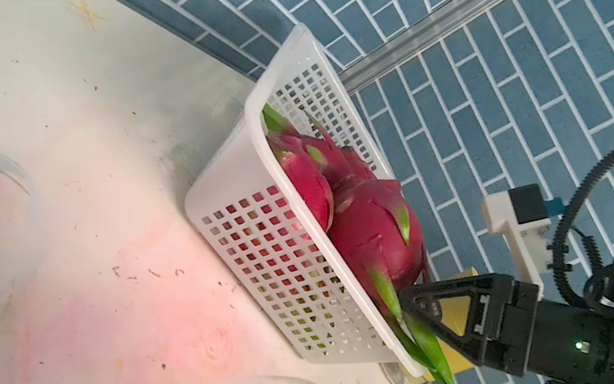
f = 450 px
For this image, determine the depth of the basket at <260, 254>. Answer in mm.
352
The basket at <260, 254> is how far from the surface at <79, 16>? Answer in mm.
226
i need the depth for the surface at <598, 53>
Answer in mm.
646
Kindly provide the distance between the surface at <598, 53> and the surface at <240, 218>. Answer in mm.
604
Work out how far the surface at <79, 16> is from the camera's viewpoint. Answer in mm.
365
